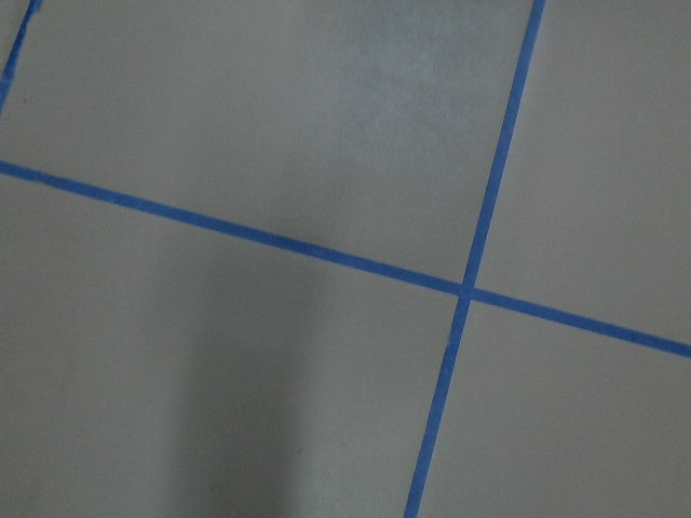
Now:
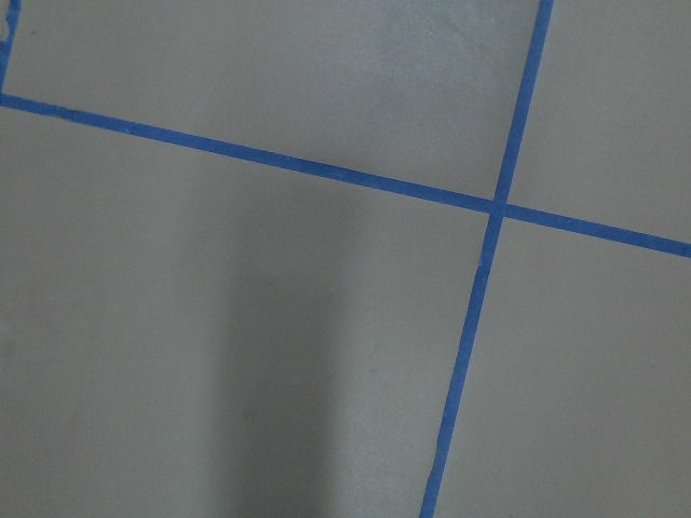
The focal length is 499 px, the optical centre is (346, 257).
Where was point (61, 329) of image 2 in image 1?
[26, 396]
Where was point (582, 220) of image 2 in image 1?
[542, 306]
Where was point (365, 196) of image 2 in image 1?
[342, 275]
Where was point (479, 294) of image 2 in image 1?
[447, 372]
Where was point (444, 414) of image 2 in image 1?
[410, 491]
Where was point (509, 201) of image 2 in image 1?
[476, 285]
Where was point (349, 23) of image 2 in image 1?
[333, 113]
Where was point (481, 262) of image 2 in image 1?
[448, 342]
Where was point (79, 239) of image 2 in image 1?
[54, 304]
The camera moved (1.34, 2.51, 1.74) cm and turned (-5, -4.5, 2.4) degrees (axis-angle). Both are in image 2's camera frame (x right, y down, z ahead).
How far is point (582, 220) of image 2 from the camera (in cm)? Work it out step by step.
Match in image 1: (542, 306)
Lens distortion: small
Without the rotation = (542, 306) rotated by (5, 4.5, -2.4) degrees = (589, 254)
Shift in y = 254 − 220 = 34 px
Pixels from centre = 254 − 257 = -3 px
Depth = (focal length × move down − pixels from centre × move ahead) / shift = (499 × 2.51 − (-3) × 1.74) / 34 = (1252.49 − (-5.22)) / 34 = 1257.71 / 34 = 37.0 cm
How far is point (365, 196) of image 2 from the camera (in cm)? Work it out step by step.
Match in image 1: (342, 275)
Lens distortion: small
Without the rotation = (342, 275) rotated by (5, 4.5, -2.4) degrees = (381, 231)
Shift in y = 231 − 196 = 35 px
Pixels from centre = 231 − 257 = -26 px
Depth = (focal length × move down − pixels from centre × move ahead) / shift = (499 × 2.51 − (-26) × 1.74) / 35 = (1252.49 − (-45.24)) / 35 = 1297.73 / 35 = 37.1 cm
